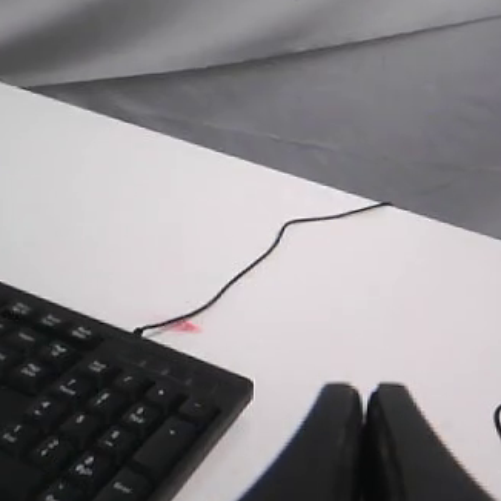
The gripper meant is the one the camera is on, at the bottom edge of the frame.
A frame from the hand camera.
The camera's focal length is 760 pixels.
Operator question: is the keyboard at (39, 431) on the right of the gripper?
Nope.
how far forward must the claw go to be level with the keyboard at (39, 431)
0.195 metres.
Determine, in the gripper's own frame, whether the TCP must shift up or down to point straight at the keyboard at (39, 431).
Down.
